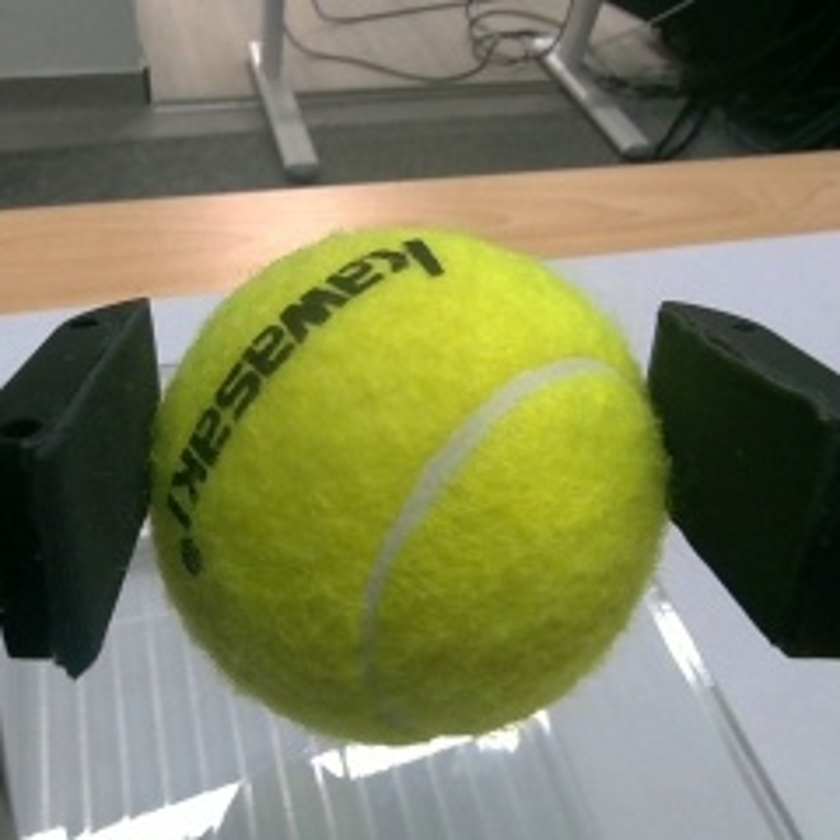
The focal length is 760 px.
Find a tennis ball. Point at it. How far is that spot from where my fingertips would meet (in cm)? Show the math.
Where the fingertips would meet: pixel (386, 387), depth ≈ 10.8 cm
Tennis ball: pixel (411, 463), depth ≈ 6.7 cm
Forward = object depth − fingertip depth = 6.7 − 10.8 = -4.1 cm
Right of the fingertips ≈ 0.0 cm
Down from the fingertips ≈ 0.8 cm
Total distance = √(forward² + right² + down²) = √((-4.1)² + 0.0² + 0.8²) = 4.2 cm
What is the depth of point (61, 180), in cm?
147.4
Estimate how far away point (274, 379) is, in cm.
7.1
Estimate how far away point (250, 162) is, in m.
1.586
